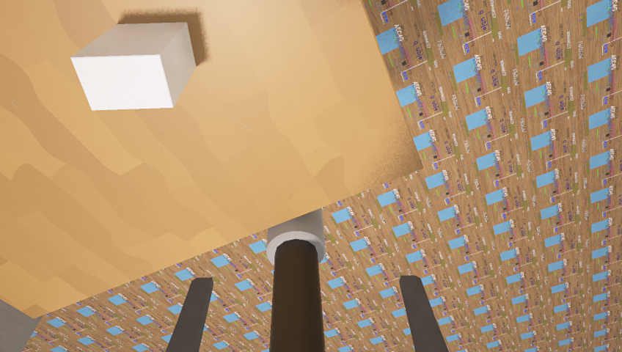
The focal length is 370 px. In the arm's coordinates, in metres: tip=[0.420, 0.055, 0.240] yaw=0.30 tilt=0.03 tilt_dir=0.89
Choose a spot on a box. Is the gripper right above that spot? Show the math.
Box: pixel (136, 66)
Spot straight below the gripper: (296, 29)
Gap right in the image ≈ -0.130 m
Gap up in the image ≈ 0.000 m
Image right, in the arm's axes = (cos(yaw), sin(yaw)) = (cos(0.30), sin(0.30)) = (0.955, 0.296)
Image up, in the arm's axes = (-sin(yaw), cos(yaw)) = (-0.296, 0.955)
Move = gap right · image right + gap up · image up = -0.130 · (0.955, 0.296) + 0.000 · (-0.296, 0.955) = (-0.124, -0.038) m
New position = tip + move = (0.420, 0.055) + (-0.124, -0.038) = (0.296, 0.017) m
Distance to move = √((-0.124)² + (-0.038)²) = 0.130 m
Lined up (within 0.02 m)? 0.130 ≥ 0.02, so no
